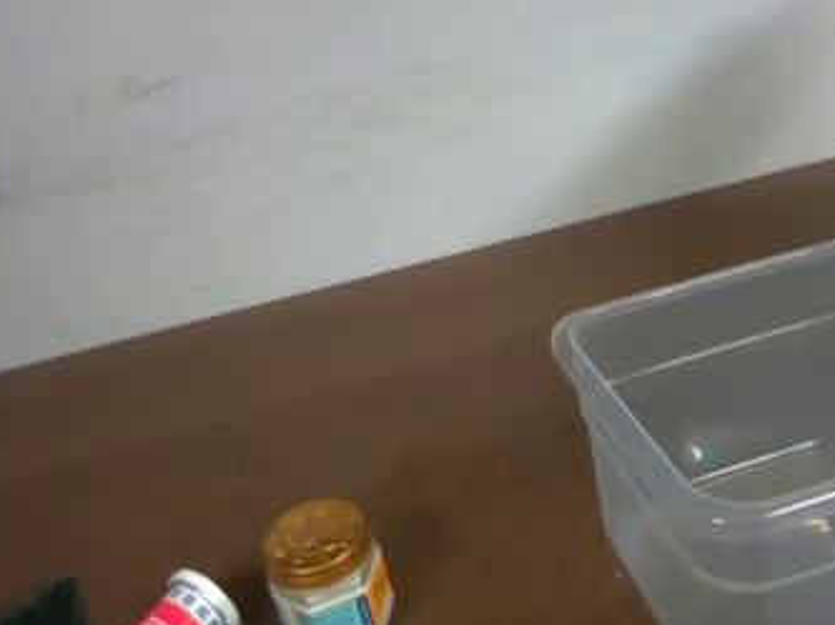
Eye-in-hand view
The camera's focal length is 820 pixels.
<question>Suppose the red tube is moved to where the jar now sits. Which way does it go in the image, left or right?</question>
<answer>right</answer>
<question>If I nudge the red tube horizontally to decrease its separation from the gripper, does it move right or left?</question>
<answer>right</answer>
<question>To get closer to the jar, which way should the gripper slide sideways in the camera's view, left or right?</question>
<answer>left</answer>
